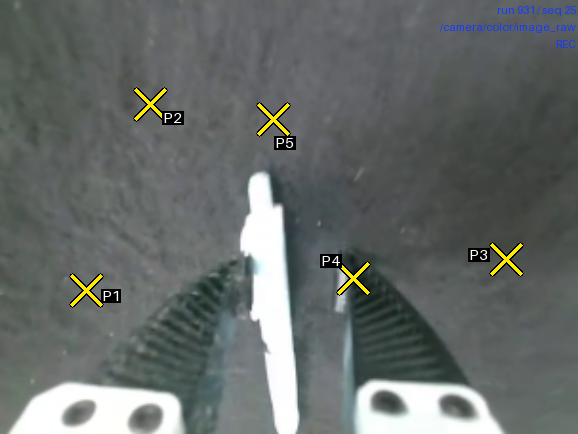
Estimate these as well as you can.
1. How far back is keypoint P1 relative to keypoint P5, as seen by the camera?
The distance from the camera to keypoint P1 exceeds that to keypoint P5 by 5.2 cm.
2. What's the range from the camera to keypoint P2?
The distance from the camera to keypoint P2 is 10.5 cm.
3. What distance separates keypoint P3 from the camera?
The camera sees keypoint P3 at a depth of 12.0 cm.
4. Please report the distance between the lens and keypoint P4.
The image puts keypoint P4 at a depth of 11.4 cm.
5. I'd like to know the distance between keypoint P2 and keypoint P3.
Going straight from keypoint P2 to keypoint P3 covers 10.8 cm.
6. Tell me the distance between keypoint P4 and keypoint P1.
The actual distance between keypoint P4 and keypoint P1 is close to 10.3 cm.
